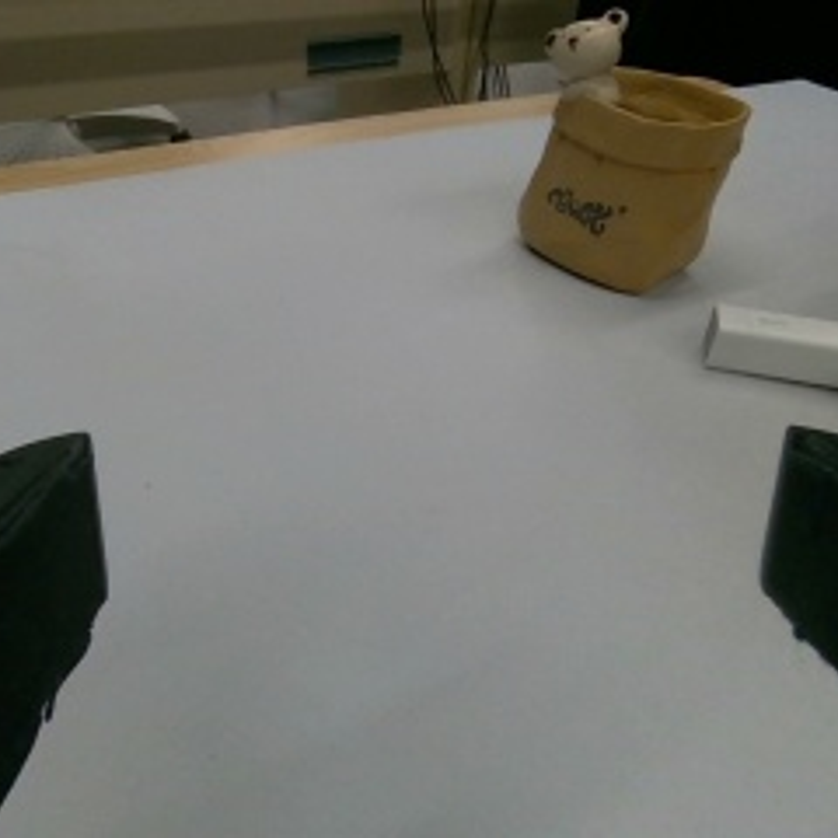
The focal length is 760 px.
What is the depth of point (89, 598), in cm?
8.7
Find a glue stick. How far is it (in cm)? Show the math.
Location: (794, 343)
Endpoints: (810, 386), (820, 320)
Size in pixels = √((820 - 810)² + (386 - 320)²) = 67 px
Real size ≈ 2.5 cm
Depth = focal length · real size / size in pixels = 760 · 2.5 / 67 = 28.4 cm
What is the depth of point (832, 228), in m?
0.405
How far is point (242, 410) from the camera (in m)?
0.266
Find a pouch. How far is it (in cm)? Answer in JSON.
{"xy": [630, 172], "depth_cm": 30.7}
